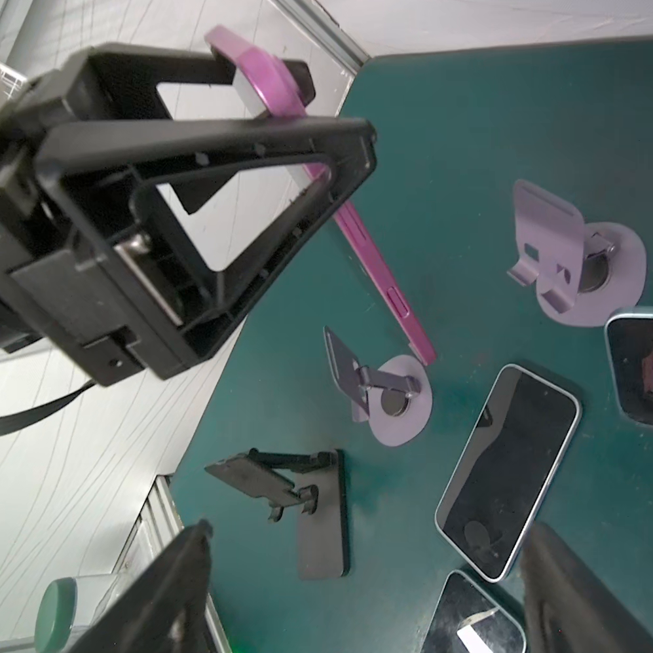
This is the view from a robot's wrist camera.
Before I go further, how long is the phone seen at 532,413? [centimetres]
14.9
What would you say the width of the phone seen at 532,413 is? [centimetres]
7.0
